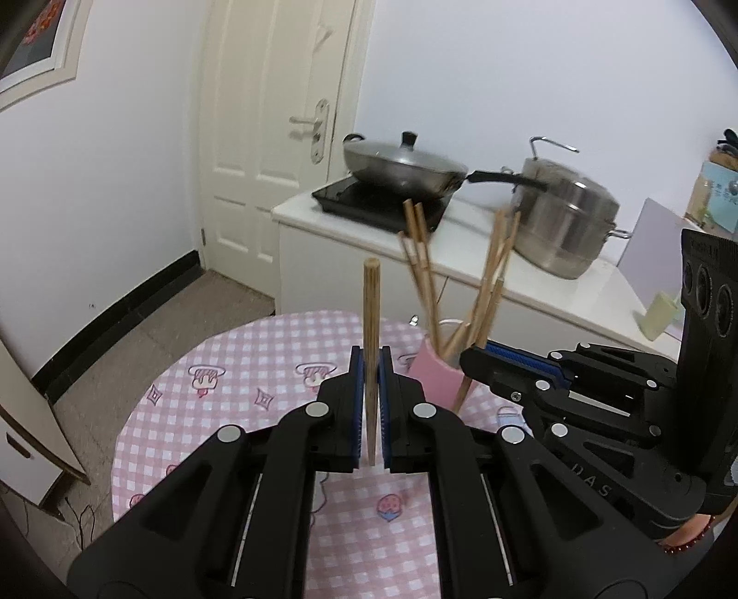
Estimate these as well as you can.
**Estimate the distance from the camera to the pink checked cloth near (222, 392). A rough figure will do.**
0.30 m

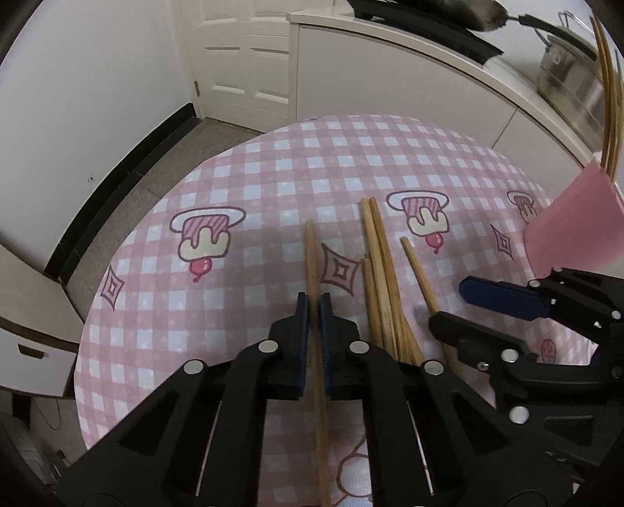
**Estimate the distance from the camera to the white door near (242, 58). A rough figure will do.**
0.86 m

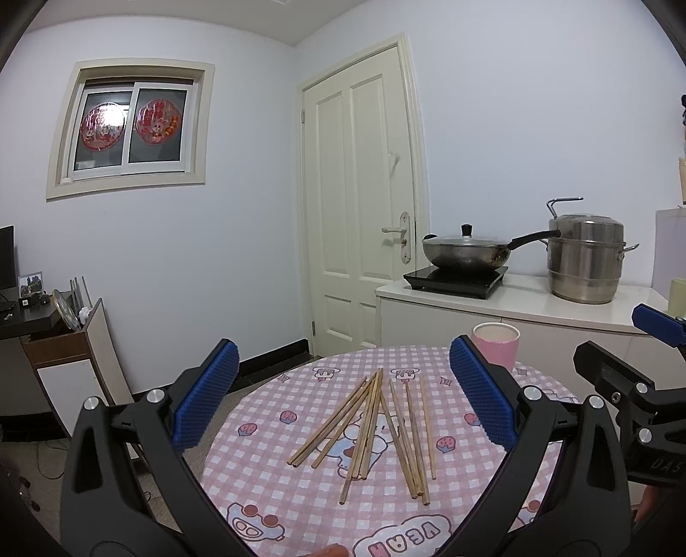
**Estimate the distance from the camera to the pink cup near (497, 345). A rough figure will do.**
0.33 m

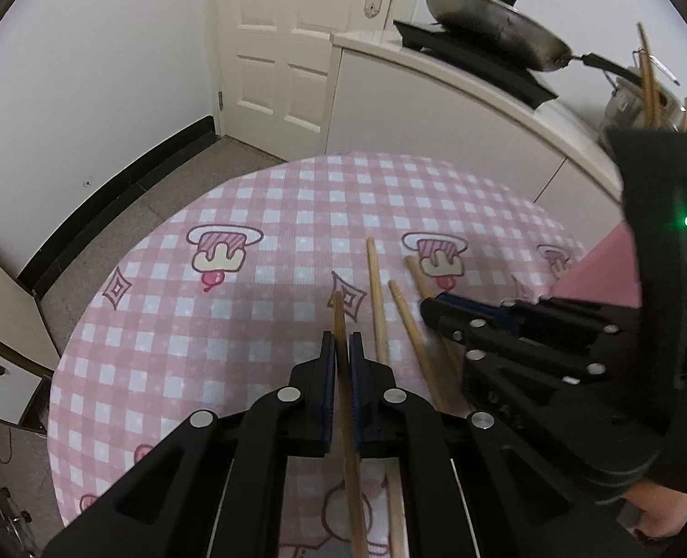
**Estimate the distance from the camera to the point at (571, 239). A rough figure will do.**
0.25 m

